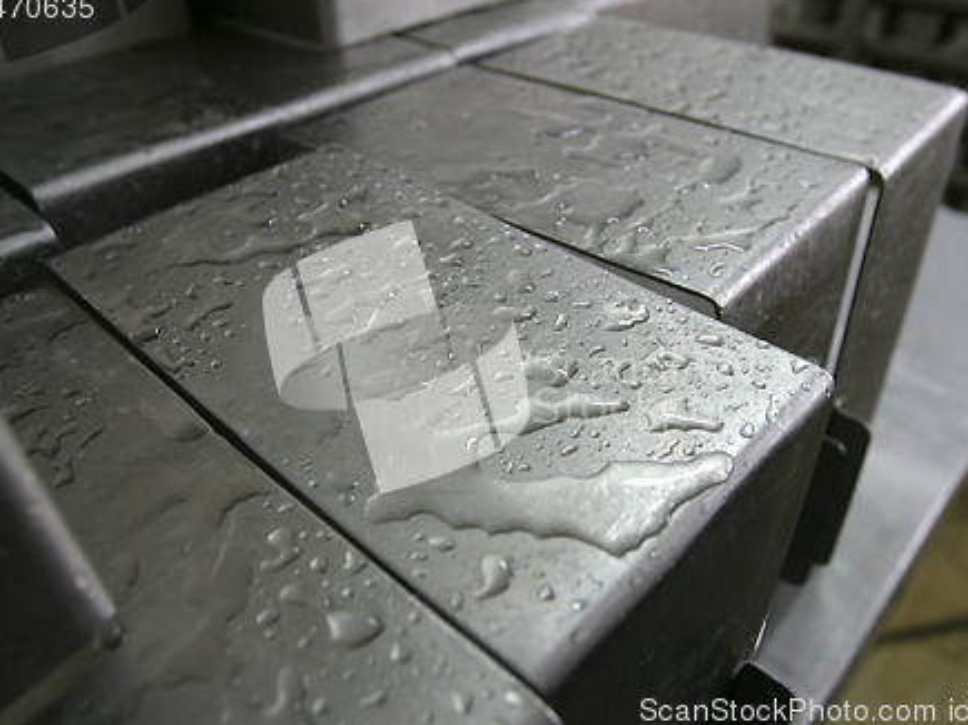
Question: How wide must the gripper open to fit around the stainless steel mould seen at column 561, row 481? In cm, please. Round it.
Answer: 14

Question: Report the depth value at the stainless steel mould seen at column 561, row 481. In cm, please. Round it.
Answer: 35

